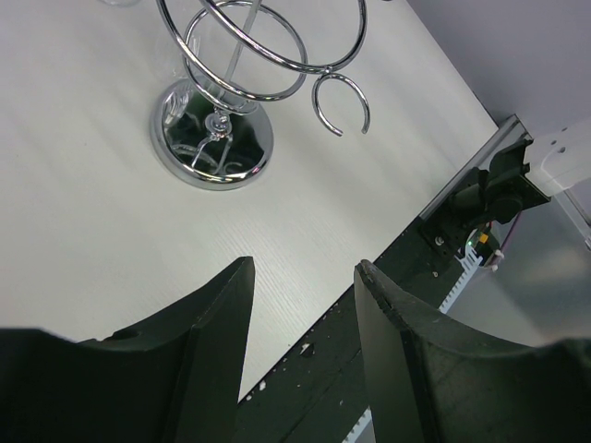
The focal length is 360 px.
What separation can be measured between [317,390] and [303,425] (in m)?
0.039

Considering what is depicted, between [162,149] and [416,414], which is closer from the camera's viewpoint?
[416,414]

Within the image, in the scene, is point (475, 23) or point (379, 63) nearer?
point (379, 63)

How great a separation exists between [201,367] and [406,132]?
580mm

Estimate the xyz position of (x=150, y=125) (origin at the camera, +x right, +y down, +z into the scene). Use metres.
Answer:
(-0.171, -0.111, 0.411)

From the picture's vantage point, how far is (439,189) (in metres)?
0.591

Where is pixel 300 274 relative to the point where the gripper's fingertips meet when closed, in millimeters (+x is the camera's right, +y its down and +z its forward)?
(-1, 45, 293)

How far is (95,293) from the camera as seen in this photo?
1.132 feet

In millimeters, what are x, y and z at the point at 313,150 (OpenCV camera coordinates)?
(18, -99, 502)

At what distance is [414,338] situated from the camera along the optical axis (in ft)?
0.238

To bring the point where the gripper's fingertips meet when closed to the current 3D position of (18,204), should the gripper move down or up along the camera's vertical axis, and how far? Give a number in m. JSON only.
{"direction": "up", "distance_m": 0.036}

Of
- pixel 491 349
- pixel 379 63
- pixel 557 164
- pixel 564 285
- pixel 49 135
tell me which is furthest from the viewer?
pixel 564 285

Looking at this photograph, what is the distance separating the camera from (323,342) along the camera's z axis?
0.429 meters

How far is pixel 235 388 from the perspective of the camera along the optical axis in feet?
0.380

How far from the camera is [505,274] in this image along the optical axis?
60.0 cm

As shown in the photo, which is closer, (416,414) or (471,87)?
(416,414)

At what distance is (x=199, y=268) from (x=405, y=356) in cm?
34.6

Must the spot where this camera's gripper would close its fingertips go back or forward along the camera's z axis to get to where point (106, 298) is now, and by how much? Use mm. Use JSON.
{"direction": "forward", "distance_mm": 198}

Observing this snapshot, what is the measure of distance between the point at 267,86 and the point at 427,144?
0.944 feet

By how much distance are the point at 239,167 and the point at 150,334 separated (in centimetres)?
36.9

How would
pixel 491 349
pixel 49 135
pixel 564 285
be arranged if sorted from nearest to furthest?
pixel 491 349 → pixel 49 135 → pixel 564 285

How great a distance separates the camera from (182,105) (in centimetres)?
42.0

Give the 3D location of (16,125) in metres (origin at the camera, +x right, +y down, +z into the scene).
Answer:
(-0.283, -0.096, 0.355)

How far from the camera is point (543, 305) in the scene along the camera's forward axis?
617mm

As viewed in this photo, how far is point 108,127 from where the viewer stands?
392 millimetres

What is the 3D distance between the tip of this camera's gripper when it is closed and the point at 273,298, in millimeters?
281

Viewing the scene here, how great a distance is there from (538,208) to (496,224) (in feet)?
0.469
